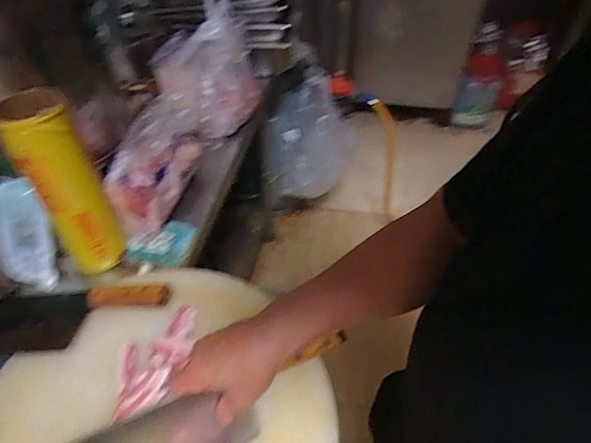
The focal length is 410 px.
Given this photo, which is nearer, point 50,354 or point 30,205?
point 50,354

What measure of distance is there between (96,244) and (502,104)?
2124mm

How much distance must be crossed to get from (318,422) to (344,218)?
54.64 inches

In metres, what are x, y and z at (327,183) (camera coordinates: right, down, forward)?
(0.113, -0.137, 1.494)

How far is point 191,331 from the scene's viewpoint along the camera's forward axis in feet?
1.72

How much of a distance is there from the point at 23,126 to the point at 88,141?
0.28 metres

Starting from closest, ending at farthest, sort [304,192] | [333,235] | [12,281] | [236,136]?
[12,281] → [236,136] → [304,192] → [333,235]

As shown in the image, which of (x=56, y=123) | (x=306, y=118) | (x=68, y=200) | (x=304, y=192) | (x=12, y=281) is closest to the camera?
(x=56, y=123)

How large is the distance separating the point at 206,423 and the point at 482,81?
2.11 metres

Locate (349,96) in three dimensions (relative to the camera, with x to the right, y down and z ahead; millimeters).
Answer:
(174, -414, 1381)

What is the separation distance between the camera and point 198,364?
0.37m

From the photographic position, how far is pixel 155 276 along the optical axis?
1.830ft

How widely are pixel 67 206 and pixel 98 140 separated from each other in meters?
0.22

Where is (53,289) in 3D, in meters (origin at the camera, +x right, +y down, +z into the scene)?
(-0.373, 0.104, 0.612)

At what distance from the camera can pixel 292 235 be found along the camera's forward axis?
1.68 meters

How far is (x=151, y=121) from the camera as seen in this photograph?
2.206ft

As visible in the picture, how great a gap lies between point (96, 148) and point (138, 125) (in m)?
0.12

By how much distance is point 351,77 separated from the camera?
4.603ft

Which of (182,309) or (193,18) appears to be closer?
(182,309)

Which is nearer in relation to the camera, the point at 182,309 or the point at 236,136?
the point at 182,309

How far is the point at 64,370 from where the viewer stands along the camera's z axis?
0.48 m

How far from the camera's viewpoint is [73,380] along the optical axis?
476mm

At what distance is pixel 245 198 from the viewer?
1.55 m
